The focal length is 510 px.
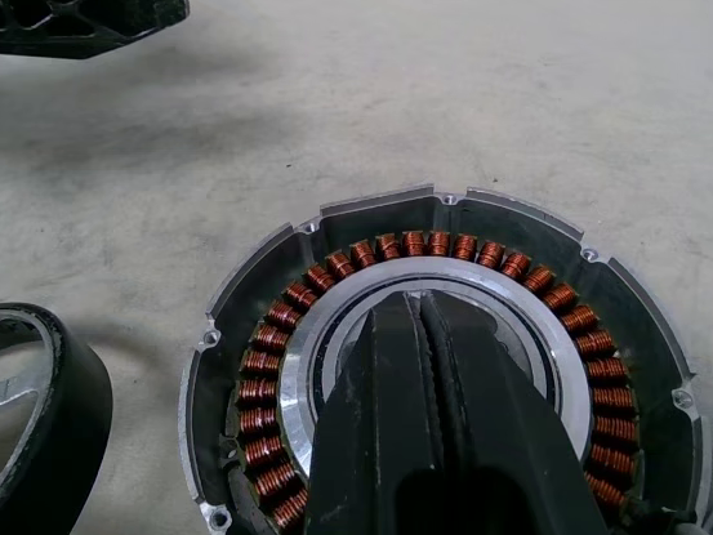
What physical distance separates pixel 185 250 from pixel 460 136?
0.10m

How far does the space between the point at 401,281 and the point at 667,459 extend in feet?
0.20

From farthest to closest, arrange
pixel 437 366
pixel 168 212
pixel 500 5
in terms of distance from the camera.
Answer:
pixel 500 5 → pixel 168 212 → pixel 437 366

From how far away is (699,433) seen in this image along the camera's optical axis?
90mm

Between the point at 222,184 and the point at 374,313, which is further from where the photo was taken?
the point at 222,184

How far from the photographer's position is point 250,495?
3.84 inches

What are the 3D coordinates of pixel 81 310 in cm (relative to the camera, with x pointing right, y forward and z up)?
(-7.5, 13.8, -1.2)

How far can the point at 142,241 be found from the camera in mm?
152

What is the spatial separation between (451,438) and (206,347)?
5.9 centimetres

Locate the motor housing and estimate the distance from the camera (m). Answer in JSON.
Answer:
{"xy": [552, 348], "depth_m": 0.104}

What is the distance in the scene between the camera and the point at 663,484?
0.09m

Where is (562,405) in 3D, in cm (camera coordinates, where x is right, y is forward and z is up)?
(3.9, 9.7, -2.6)

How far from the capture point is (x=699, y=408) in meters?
0.12

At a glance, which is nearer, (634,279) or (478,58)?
(634,279)

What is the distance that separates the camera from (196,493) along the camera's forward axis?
0.288ft

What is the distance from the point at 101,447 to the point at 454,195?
0.302 ft

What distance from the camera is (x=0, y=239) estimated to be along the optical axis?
15.5 cm

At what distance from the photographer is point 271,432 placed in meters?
0.10
